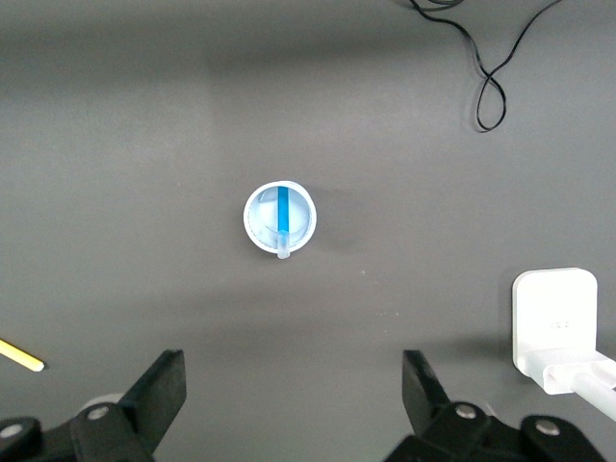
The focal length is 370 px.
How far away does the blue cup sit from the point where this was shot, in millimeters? 538
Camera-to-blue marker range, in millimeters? 531
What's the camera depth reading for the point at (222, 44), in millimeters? 530
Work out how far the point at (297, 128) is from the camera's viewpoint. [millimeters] 545
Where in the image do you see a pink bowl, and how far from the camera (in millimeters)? pink bowl not visible
